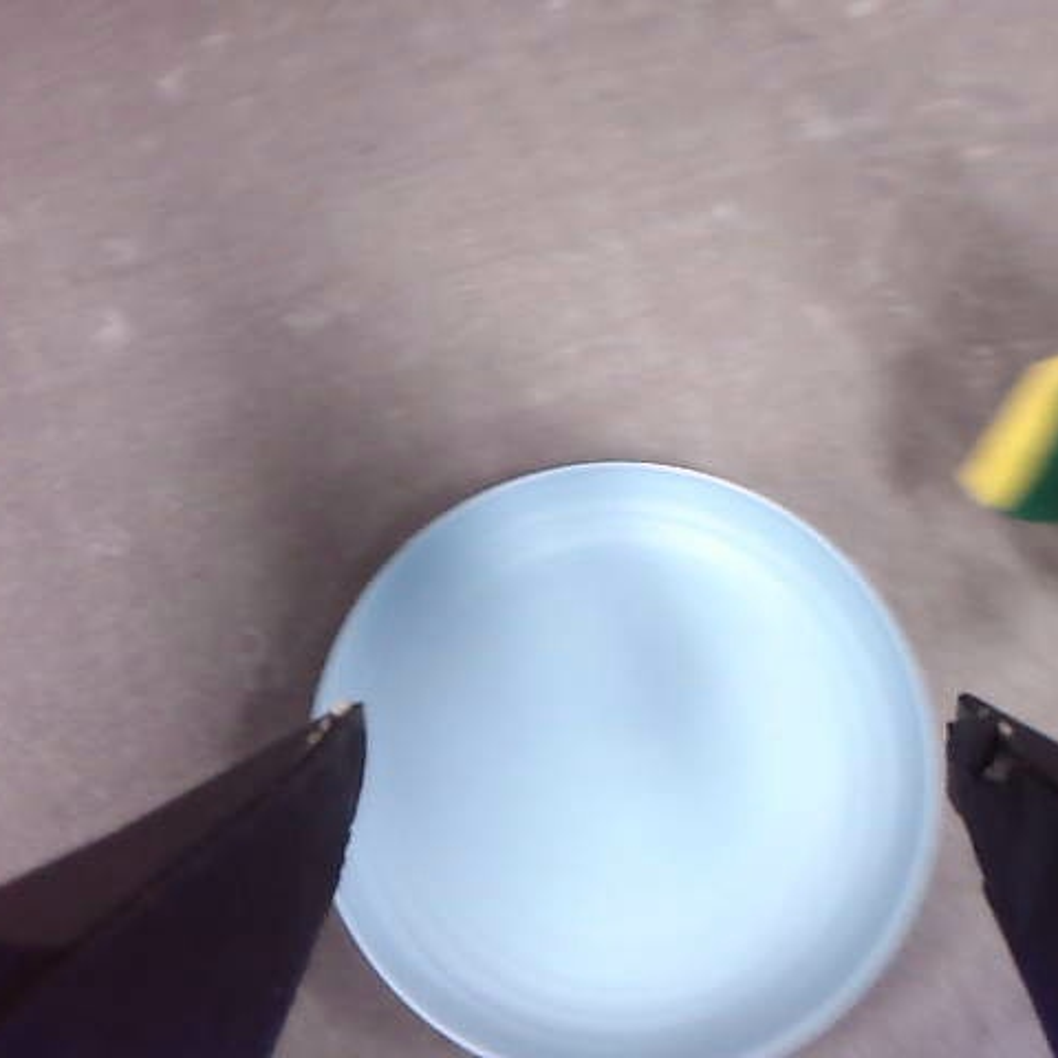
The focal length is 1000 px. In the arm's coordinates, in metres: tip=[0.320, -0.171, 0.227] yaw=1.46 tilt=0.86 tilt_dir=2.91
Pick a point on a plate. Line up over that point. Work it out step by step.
Plate: at (644, 832)
Going straight down, the gripper lands at: (572, 928)
Error right in the picture: about 0.023 m
Error up in the picture: about 0.031 m
Picture right, in the arm's axes = (cos(yaw), sin(yaw)) = (cos(1.46), sin(1.46)) = (0.111, 0.994)
Picture up, in the arm's axes = (-sin(yaw), cos(yaw)) = (-0.994, 0.111)
Move = error right * picture right + error up * picture up = 0.023 * (0.111, 0.994) + 0.031 * (-0.994, 0.111) = (-0.028, 0.026) m
New position = tip + move = (0.320, -0.171) + (-0.028, 0.026) = (0.292, -0.145) m
Length of the move = sqrt((-0.028)^2 + 0.026^2) = 0.038 m
Lined up to begin with (within 0.02 m)? 0.038 >= 0.02, so no
